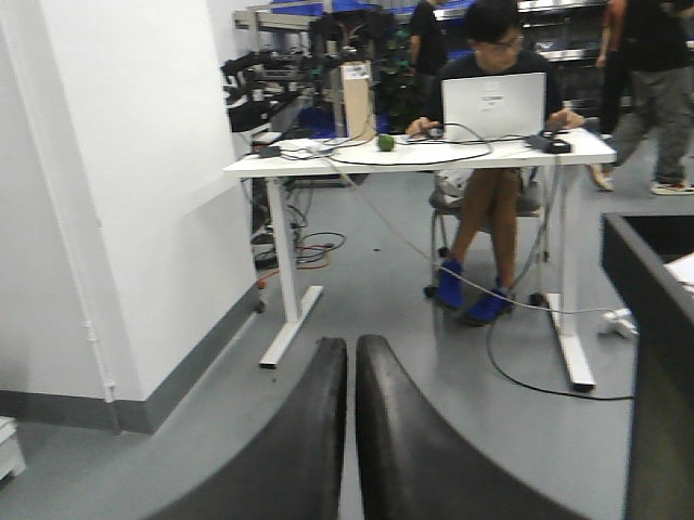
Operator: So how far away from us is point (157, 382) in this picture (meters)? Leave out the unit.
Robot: 1.70
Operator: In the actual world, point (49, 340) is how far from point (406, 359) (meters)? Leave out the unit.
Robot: 1.17
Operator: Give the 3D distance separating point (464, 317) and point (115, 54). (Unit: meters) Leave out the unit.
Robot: 1.55
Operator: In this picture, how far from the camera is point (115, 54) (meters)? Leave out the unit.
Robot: 1.53
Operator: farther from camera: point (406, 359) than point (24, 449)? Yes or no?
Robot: Yes
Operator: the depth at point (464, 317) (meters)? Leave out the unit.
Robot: 2.17
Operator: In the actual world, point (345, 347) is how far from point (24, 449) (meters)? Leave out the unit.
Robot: 1.91
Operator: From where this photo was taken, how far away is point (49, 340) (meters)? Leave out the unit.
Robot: 1.63
